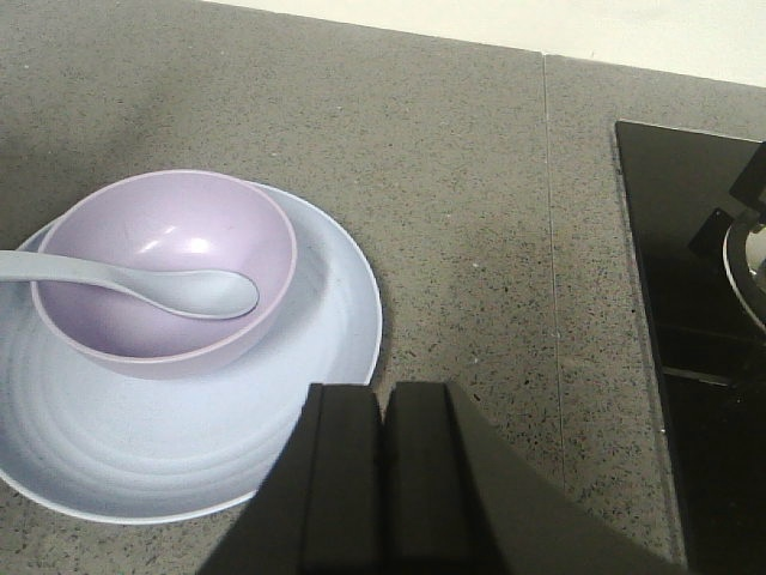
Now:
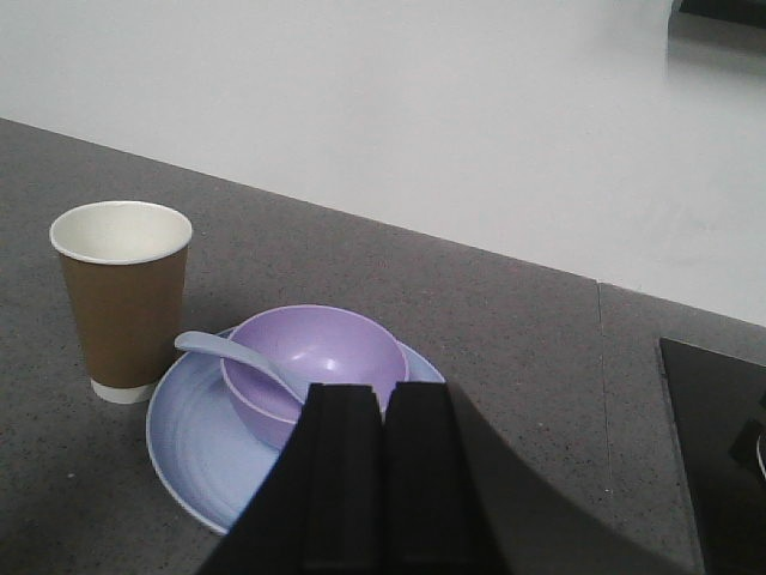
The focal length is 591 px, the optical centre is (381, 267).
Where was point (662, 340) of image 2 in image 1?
[618, 124]
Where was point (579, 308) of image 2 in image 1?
[521, 96]
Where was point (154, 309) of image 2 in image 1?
out of view
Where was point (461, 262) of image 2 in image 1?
[374, 56]
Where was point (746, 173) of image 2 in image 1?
out of view
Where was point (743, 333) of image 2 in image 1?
[712, 96]
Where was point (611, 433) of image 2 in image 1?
[557, 260]
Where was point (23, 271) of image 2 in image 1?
out of view
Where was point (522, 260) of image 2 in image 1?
[450, 39]
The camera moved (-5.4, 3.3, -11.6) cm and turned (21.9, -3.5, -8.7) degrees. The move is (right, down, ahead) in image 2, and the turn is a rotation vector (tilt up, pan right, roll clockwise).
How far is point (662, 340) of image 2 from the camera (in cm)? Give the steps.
Match in image 1: (618, 124)
Lens distortion: small
Without the rotation = (618, 124) rotated by (-21.9, 3.5, 8.7) degrees = (661, 393)
Disparity in y = 393 - 340 = 53 px
Pixels from centre = 393 - 267 = 126 px
Depth = (focal length × move down - pixels from centre × move ahead) / disparity = (591 × 3.3 - 126 × (-11.6)) / 53 = (1950.3 - (-1461.6)) / 53 = 3411.9 / 53 = 64.4 cm
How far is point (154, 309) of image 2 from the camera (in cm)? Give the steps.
Match in image 1: out of view, so can't triangulate
Estimated depth ≈ 41.4 cm
